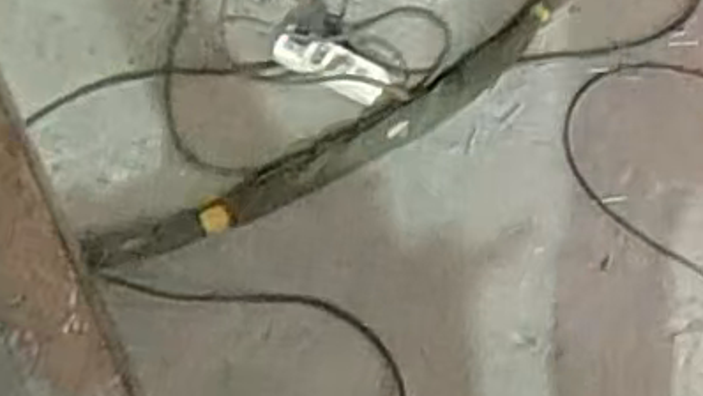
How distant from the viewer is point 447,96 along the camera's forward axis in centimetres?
153.1

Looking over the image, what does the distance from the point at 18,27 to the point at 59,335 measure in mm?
841

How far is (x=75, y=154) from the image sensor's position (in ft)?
5.085

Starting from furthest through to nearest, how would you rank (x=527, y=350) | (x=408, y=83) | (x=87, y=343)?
(x=408, y=83), (x=527, y=350), (x=87, y=343)

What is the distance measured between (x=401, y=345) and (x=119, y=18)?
0.677m

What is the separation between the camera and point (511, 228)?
1.462 metres

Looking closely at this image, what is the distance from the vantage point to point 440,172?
58.82 inches

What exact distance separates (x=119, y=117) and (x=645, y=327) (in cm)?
79.8

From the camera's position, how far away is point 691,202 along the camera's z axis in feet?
4.844

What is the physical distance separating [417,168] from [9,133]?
0.602 meters

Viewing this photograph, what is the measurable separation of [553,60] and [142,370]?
2.403ft

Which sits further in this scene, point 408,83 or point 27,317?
point 408,83

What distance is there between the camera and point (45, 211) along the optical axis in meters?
1.040

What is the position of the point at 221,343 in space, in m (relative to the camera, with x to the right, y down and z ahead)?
(-0.164, 0.187, 1.418)

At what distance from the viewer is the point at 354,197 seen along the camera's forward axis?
146.8cm

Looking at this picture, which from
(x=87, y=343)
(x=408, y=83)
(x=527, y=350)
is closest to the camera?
(x=87, y=343)

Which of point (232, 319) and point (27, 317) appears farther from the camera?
point (232, 319)

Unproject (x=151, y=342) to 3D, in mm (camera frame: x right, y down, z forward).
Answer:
(-253, 182, 1415)

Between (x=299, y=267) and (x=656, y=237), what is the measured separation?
498 mm

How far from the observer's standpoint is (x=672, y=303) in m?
1.387

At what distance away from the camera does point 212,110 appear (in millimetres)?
1598

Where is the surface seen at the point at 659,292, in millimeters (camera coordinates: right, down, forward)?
(418, 129, 1395)

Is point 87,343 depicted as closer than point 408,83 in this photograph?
Yes
